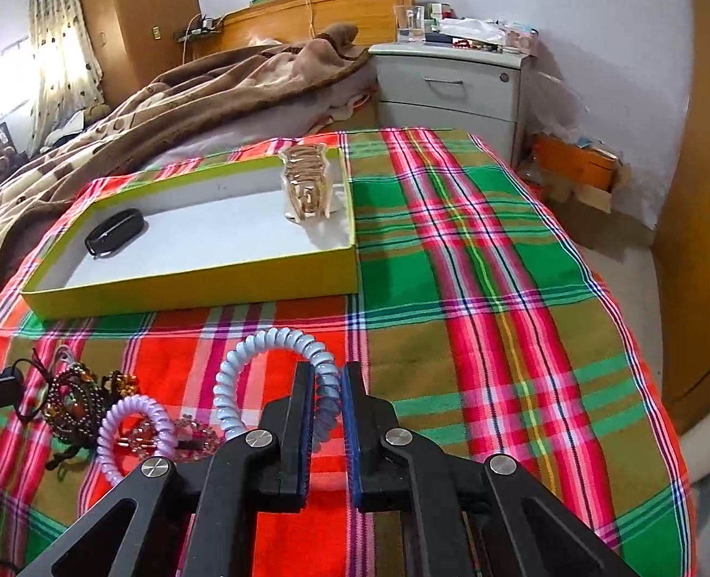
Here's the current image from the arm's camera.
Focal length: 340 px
> Relative to the camera, is the spot at (477, 447) nearer than the yellow-green tray at (196, 289)? Yes or no?
Yes
> Estimate depth: the white nightstand at (453, 85). (Unit: millimeters) Digits only.
705
> What's the as-the-crow-flies distance from the yellow-green tray at (196, 289) to the white nightstand at (453, 85) (millimeters)? Digits only.
803
> Could you tell me how far apart the spot at (245, 228) and the spot at (298, 4) really are (millimeters)? Digits only.
1471
